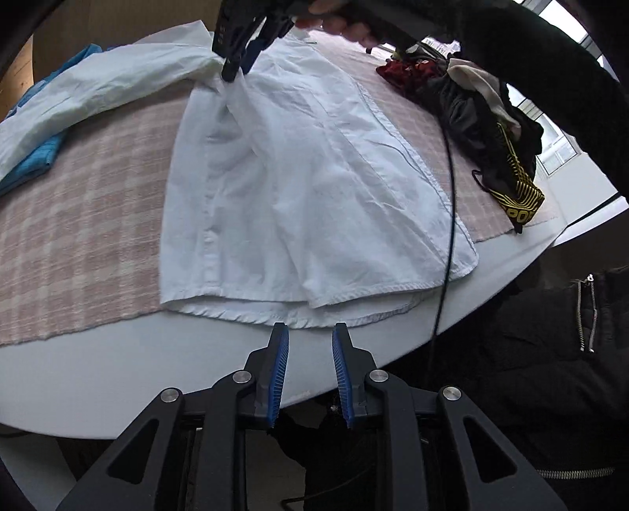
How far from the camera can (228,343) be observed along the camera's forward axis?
137 millimetres

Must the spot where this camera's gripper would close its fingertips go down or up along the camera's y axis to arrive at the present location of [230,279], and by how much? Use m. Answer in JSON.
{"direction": "up", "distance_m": 0.026}

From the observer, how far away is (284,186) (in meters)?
0.177

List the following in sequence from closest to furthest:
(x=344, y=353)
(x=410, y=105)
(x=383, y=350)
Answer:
(x=344, y=353) → (x=383, y=350) → (x=410, y=105)

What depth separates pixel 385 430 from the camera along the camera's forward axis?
0.171ft

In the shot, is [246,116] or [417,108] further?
[417,108]

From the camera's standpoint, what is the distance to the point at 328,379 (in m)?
0.151

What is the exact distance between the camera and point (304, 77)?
0.854 feet

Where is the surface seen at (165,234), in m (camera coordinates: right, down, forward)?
(-0.102, -0.022, 0.147)

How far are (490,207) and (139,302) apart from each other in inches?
18.46

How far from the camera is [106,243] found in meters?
0.128

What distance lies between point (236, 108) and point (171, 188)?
11.0 cm

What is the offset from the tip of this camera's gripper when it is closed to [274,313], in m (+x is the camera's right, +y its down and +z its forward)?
(-0.023, -0.004, 0.023)

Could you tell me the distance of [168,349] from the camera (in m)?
0.123

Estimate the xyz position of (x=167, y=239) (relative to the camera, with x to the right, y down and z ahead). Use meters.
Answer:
(-0.100, -0.018, 0.146)

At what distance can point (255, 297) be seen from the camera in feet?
0.500

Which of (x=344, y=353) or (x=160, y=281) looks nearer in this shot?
(x=344, y=353)

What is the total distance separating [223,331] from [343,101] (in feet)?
0.955

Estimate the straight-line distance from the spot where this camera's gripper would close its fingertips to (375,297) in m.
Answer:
0.071

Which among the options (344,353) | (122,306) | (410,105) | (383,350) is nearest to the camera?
(344,353)

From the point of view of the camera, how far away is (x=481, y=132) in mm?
328

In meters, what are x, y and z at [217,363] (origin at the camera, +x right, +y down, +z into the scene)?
(-0.057, 0.059, 0.130)

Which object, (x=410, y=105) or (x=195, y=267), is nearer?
(x=195, y=267)

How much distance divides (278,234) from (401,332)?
0.122 m

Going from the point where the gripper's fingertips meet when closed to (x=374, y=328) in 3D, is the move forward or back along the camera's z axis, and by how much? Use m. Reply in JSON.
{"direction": "forward", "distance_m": 0.040}

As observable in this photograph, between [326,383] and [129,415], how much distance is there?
0.137 m

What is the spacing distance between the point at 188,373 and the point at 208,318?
0.122 feet
